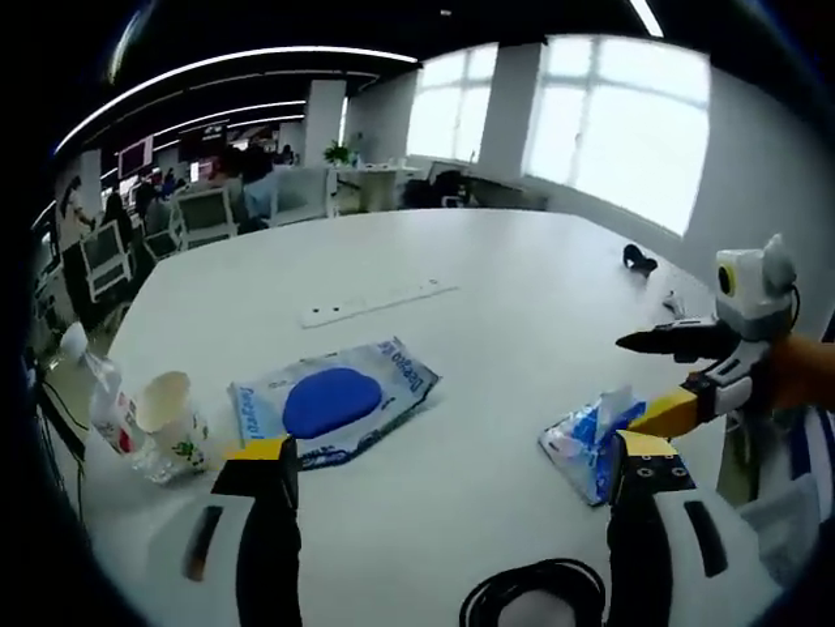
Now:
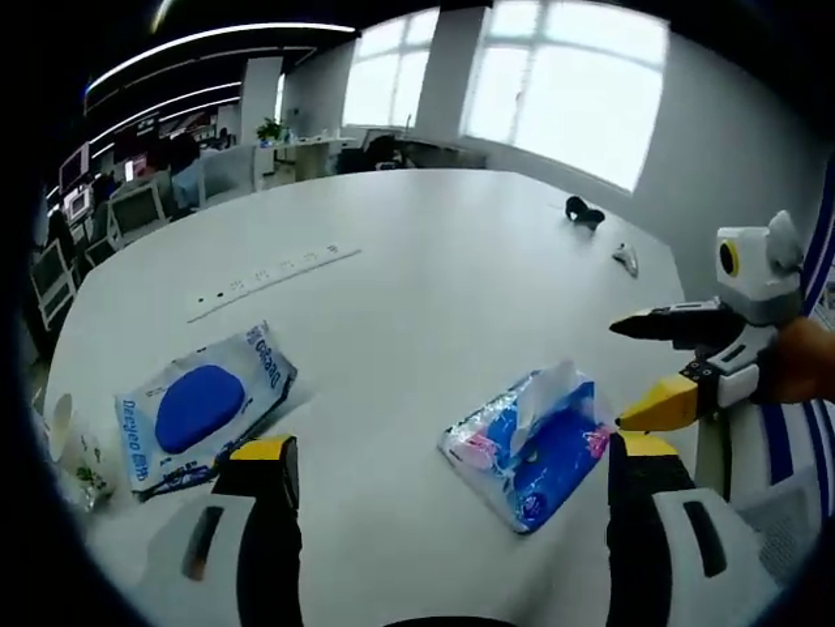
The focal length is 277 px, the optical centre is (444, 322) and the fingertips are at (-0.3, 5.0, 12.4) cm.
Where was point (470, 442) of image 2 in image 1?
[564, 437]
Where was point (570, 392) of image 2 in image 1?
[628, 409]
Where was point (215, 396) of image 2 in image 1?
[352, 393]
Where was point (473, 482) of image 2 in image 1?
[563, 467]
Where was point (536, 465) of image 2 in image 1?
[605, 457]
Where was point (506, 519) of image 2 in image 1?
[585, 494]
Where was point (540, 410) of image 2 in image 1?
[609, 421]
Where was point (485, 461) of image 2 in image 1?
[577, 451]
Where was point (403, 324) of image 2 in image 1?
[505, 352]
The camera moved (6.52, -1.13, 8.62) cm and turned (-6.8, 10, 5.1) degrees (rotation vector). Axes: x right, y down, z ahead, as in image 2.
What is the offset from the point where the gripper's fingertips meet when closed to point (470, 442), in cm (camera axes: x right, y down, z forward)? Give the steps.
Match in image 1: (564, 437)
Lens distortion: too large to triangulate
Depth by eye ≈ 19.8 cm
Right of the camera ≈ 2.0 cm
Down from the camera ≈ 9.2 cm
Offset = (right, down, depth) - fingertips = (2.0, 9.2, 19.8) - (-0.3, 5.0, 12.4) = (2.3, 4.2, 7.4) cm
Between the fingers? no
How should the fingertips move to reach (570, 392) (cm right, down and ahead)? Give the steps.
Match in image 1: (628, 409)
Lens distortion: too large to triangulate
Depth by eye ≈ 22.2 cm
Right of the camera ≈ 11.2 cm
Down from the camera ≈ 6.2 cm
Offset = (right, down, depth) - fingertips = (11.2, 6.2, 22.2) - (-0.3, 5.0, 12.4) = (11.5, 1.2, 9.8) cm
Between the fingers? no
